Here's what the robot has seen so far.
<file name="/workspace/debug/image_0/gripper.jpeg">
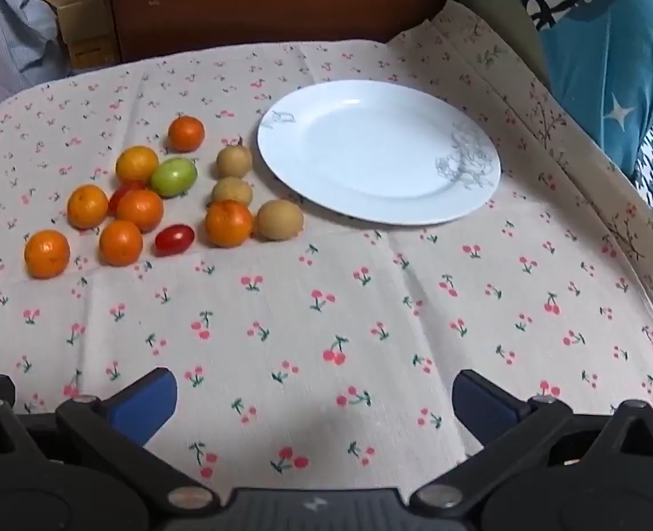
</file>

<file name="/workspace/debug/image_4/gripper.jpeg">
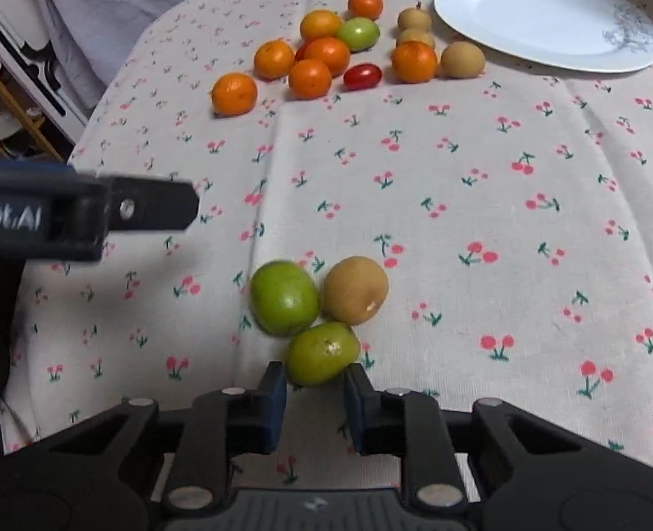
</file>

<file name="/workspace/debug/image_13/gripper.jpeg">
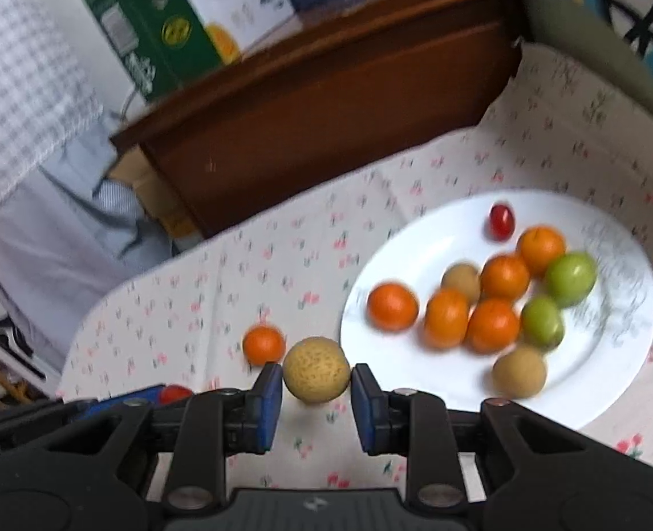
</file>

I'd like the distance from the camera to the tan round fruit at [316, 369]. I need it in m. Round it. 0.14
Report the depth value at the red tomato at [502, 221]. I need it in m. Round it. 0.28
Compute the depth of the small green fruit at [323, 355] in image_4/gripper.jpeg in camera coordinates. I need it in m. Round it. 0.15
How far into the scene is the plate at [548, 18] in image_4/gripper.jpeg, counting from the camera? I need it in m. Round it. 0.29
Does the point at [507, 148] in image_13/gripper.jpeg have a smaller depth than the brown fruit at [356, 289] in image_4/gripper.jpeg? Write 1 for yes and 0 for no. 0
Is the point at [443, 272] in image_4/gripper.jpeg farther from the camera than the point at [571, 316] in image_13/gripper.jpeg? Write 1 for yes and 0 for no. 0
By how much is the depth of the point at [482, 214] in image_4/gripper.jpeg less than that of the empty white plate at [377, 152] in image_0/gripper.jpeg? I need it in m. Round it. 0.15
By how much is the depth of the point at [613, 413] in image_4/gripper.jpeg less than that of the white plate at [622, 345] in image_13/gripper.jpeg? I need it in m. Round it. 0.05
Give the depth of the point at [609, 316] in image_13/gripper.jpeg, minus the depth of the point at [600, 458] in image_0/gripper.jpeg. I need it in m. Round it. 0.15
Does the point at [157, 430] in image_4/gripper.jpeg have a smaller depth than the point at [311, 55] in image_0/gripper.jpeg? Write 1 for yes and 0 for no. 1
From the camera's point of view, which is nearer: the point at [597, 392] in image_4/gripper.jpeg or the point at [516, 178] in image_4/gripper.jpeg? point at [597, 392] in image_4/gripper.jpeg
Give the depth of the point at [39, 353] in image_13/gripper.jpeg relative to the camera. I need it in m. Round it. 0.78
